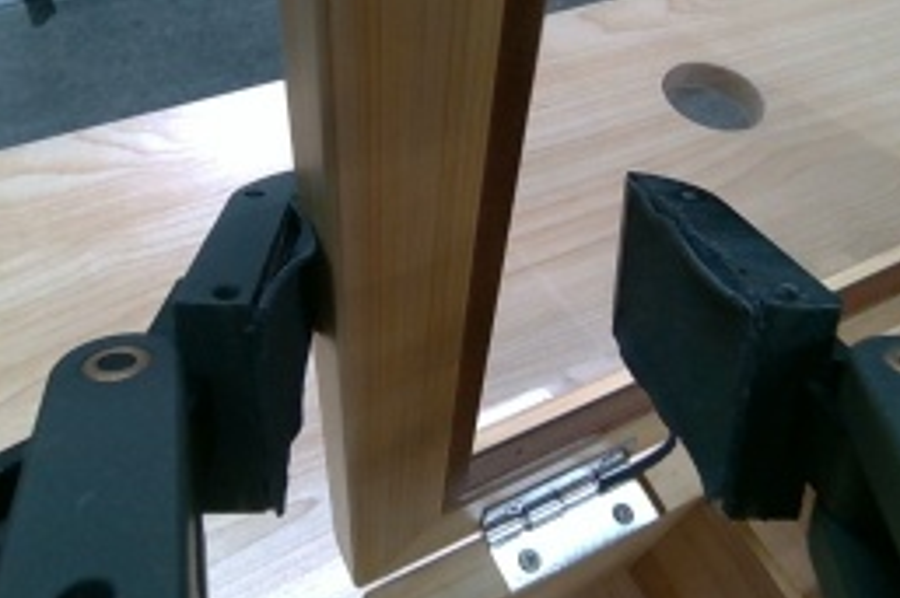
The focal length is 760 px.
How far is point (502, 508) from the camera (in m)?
0.16
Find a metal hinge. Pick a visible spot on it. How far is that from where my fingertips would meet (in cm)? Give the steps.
Where the fingertips would meet: at (467, 243), depth ≈ 11.4 cm
Metal hinge: at (558, 519), depth ≈ 16.2 cm
Ahead = object depth − fingertip depth = 16.2 − 11.4 = 4.8 cm
Right of the fingertips ≈ 2.4 cm
Down from the fingertips ≈ 6.2 cm
Straight-line distance = √(ahead² + right² + down²) = √(4.8² + 2.4² + 6.2²) = 8.2 cm
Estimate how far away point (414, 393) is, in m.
0.10
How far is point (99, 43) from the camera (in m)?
1.40
